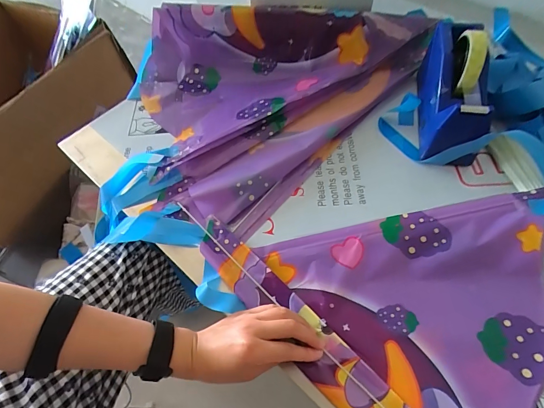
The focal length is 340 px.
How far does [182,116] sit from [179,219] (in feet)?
0.71

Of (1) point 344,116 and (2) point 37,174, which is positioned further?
(2) point 37,174

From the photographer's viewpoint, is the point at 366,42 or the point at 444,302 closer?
the point at 444,302

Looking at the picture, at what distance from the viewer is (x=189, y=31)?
605 millimetres

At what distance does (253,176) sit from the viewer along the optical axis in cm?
48.7

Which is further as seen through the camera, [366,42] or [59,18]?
[59,18]

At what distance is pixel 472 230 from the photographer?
447 mm

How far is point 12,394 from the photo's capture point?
0.32 meters

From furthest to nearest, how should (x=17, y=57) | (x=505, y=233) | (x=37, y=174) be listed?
(x=17, y=57)
(x=37, y=174)
(x=505, y=233)

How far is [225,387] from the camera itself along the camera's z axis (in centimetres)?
74.1

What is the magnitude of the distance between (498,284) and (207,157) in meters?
0.41

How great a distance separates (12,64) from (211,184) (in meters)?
1.05

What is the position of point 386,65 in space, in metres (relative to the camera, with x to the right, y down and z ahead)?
(0.190, -0.230, 0.603)

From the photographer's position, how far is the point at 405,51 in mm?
609

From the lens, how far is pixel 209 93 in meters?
0.62

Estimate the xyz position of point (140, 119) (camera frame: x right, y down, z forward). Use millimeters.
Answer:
(-235, -148, 604)

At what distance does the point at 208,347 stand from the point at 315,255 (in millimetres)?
174

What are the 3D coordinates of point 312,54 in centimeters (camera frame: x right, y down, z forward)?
(6.7, -25.4, 60.7)

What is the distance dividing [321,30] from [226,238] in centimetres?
39.1

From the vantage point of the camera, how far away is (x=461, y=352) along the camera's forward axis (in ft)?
1.25

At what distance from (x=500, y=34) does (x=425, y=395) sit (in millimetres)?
664

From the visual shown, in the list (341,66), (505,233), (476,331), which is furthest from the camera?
(341,66)

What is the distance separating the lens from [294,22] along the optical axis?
0.61m
